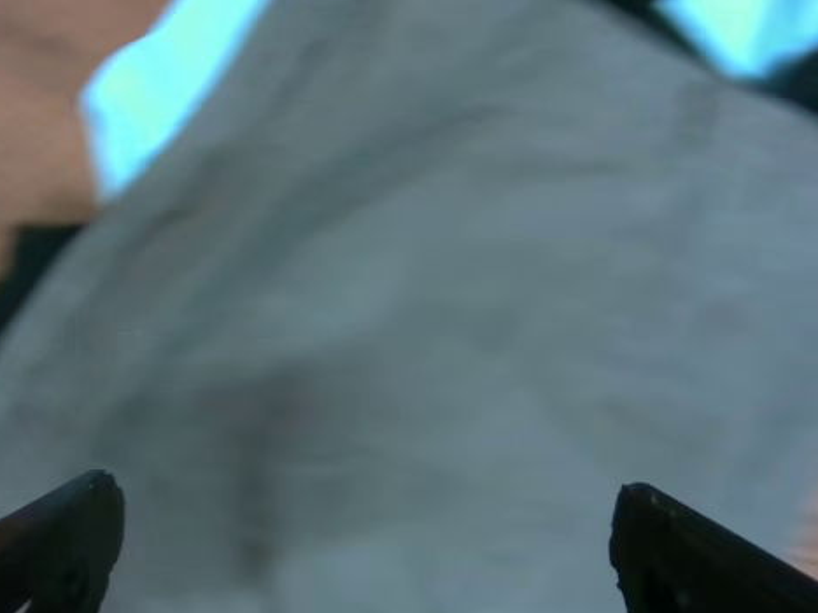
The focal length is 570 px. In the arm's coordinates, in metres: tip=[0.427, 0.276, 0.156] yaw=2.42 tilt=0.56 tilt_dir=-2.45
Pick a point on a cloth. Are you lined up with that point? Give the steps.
Cloth: at (477, 286)
Spot straight below the gripper: (337, 421)
Error right in the image: about 0.055 m
Error up in the image: about 0.054 m
Image right, in the arm's axes = (cos(yaw), sin(yaw)) = (cos(2.42), sin(2.42)) = (-0.751, 0.661)
Image up, in the arm's axes = (-sin(yaw), cos(yaw)) = (-0.661, -0.751)
Move = error right * image right + error up * image up = 0.055 * (-0.751, 0.661) + 0.054 * (-0.661, -0.751) = (-0.077, -0.004) m
New position = tip + move = (0.427, 0.276) + (-0.077, -0.004) = (0.350, 0.272) m
Length of the move = sqrt((-0.077)^2 + (-0.004)^2) = 0.077 m
Lined up (within 0.02 m)? 0.077 >= 0.02, so no
